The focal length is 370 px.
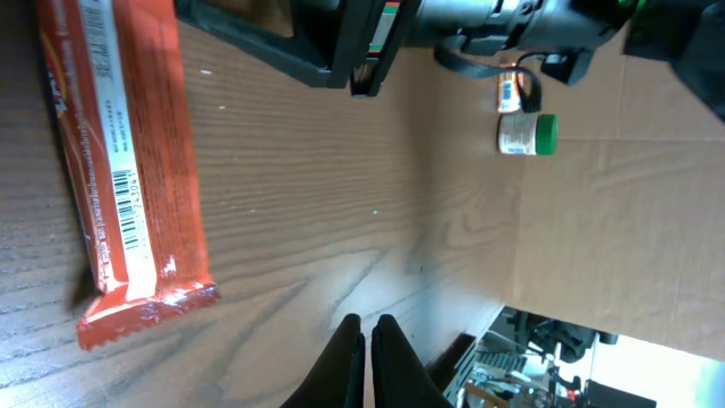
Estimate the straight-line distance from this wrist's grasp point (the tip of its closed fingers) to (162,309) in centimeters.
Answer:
10.3

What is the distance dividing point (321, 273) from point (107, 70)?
7.19 inches

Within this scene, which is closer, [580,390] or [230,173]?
[230,173]

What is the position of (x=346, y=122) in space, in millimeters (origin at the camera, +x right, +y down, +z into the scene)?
(-14, -60, 273)

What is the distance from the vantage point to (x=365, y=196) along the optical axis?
0.308m

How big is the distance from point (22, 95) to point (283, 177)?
125mm

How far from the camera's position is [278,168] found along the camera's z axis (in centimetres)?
22.2

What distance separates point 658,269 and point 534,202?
0.272 metres

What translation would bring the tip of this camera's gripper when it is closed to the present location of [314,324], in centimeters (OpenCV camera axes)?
(-3.7, 5.5, 17.6)

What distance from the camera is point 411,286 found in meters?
0.408

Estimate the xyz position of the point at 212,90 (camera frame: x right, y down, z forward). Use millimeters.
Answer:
(-75, -56, 180)

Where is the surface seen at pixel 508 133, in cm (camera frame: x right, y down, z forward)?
(23.7, -11.8, 61.0)

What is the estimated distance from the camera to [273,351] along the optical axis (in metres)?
0.238

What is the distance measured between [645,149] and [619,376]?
3.626 m

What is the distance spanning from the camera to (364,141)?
29.6 centimetres

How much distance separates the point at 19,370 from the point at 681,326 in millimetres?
986

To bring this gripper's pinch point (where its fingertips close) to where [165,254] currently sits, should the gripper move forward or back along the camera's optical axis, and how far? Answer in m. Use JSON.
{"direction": "forward", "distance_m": 0.054}

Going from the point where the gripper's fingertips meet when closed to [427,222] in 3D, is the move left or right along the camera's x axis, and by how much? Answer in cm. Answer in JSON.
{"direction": "right", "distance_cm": 7.2}

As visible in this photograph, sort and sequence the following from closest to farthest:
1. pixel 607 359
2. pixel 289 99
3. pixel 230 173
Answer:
pixel 230 173 < pixel 289 99 < pixel 607 359

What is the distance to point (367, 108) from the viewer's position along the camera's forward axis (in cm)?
29.3

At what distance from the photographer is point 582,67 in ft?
0.596

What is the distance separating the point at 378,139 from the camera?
1.030ft

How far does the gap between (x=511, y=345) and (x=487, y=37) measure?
378.0 cm

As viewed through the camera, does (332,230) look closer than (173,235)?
No

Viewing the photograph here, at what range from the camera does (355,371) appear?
0.231 ft

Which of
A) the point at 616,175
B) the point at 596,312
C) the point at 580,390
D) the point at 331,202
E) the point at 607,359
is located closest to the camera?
the point at 331,202

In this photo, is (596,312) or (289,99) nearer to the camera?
(289,99)
